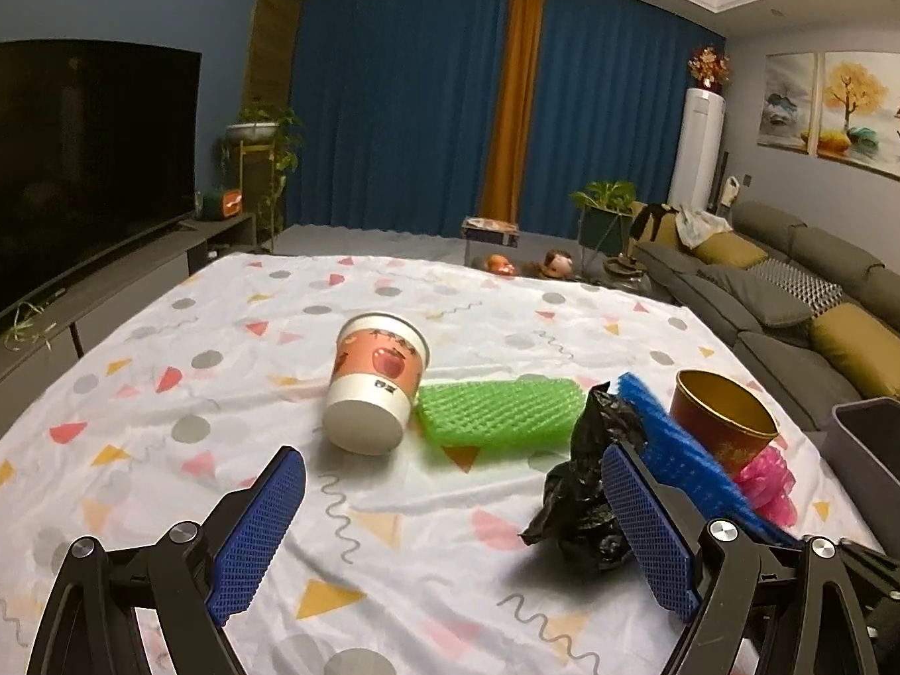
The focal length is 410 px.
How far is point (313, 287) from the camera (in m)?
0.483
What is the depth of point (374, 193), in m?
3.031
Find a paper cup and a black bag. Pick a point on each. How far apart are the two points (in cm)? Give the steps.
Paper cup: at (376, 393), depth ≈ 23.4 cm
Black bag: at (585, 496), depth ≈ 17.9 cm
Offset in the image plane ≈ 11.8 cm
Depth offset = 23.4 − 17.9 = 5.5 cm
Straight-line distance = √(offset in the image plane² + depth offset²) = √(11.8² + 5.5²) = 13.0 cm
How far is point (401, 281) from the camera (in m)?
0.530
